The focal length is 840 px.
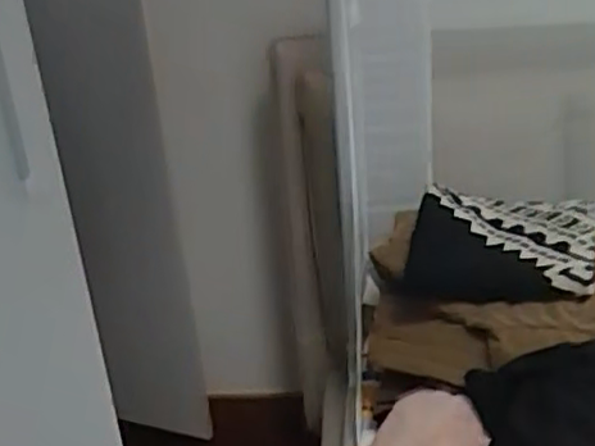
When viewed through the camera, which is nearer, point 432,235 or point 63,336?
point 63,336

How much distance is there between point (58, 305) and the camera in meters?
1.230

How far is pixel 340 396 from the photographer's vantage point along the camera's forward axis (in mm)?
1820

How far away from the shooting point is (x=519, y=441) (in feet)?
3.846

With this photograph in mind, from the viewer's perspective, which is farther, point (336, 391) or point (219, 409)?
point (219, 409)

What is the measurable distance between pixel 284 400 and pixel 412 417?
94.4 centimetres

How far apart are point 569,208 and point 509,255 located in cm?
15.2

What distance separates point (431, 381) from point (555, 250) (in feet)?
0.951

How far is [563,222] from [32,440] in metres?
0.926

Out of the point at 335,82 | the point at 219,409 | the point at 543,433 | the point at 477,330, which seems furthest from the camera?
the point at 219,409

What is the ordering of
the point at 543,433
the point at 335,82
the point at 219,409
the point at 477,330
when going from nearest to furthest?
the point at 543,433
the point at 477,330
the point at 335,82
the point at 219,409

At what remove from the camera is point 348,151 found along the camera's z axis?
1.623m

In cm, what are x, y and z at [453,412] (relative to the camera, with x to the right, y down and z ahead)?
(24.0, 29.2, 126.5)

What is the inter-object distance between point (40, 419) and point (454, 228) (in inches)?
28.86

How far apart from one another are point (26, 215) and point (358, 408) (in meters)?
0.767

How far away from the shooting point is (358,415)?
1.614 metres

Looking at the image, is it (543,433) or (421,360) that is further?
(421,360)

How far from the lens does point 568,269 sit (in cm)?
127.9

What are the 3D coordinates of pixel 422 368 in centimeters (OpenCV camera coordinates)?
(20.7, 24.1, 136.3)

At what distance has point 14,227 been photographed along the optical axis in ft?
3.834

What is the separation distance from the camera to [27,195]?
3.705 ft

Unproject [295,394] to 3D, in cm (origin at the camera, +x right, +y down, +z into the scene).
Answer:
(-0.4, 45.1, 219.1)

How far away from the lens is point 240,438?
213.5 cm
